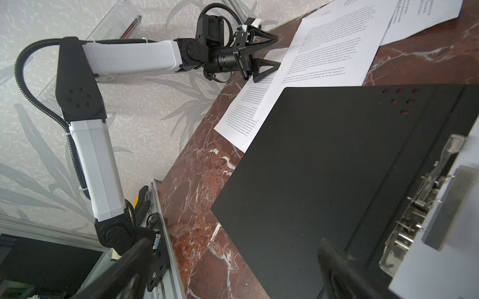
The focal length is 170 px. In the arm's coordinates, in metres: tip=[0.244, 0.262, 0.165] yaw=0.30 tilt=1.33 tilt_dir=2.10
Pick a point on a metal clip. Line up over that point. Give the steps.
Metal clip: pixel (414, 204)
Going straight down, the gripper lands at: (328, 282)
Gap right in the image ≈ 0.101 m
Gap up in the image ≈ 0.046 m
Image right, in the arm's axes = (cos(yaw), sin(yaw)) = (cos(0.30), sin(0.30)) = (0.955, 0.296)
Image up, in the arm's axes = (-sin(yaw), cos(yaw)) = (-0.296, 0.955)
Move = gap right × image right + gap up × image up = 0.101 × (0.955, 0.296) + 0.046 × (-0.296, 0.955) = (0.083, 0.074) m
Goal = tip + move = (0.244, 0.262) + (0.083, 0.074) = (0.327, 0.336) m
Length of the move = √(0.083² + 0.074²) = 0.111 m
Lined up to begin with (within 0.02 m)? 0.111 ≥ 0.02, so no
